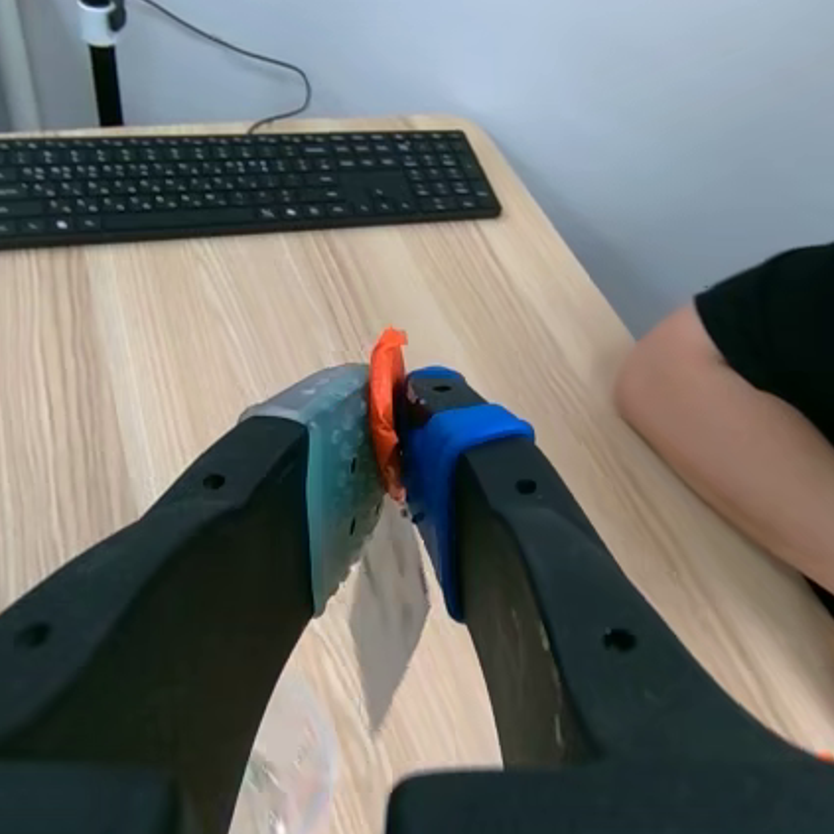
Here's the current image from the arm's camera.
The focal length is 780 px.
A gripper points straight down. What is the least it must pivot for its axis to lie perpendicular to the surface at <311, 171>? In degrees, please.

4

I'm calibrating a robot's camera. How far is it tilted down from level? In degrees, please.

52

